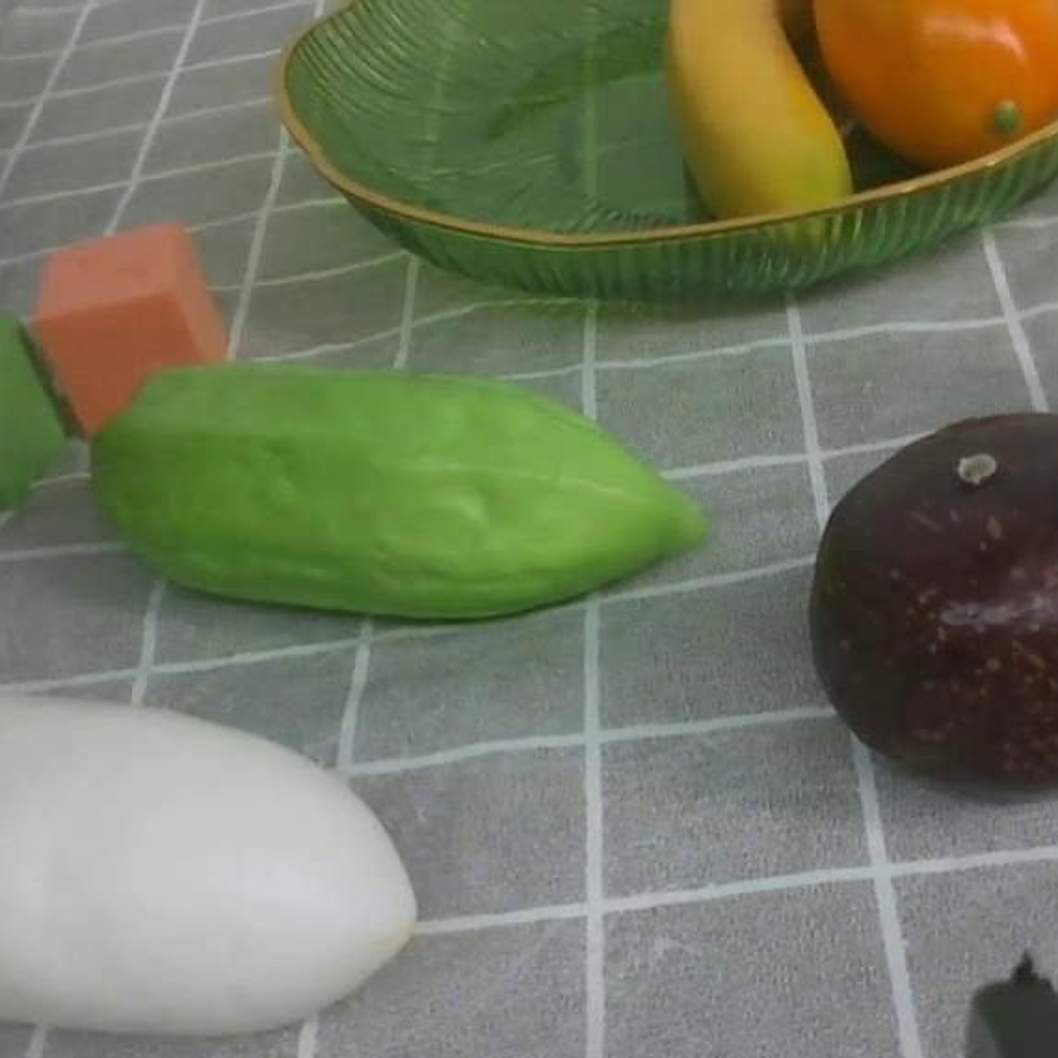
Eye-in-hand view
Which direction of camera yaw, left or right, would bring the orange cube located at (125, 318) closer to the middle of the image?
left
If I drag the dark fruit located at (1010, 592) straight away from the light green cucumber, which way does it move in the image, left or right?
right
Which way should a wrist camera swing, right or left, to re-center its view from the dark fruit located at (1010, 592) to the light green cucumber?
left
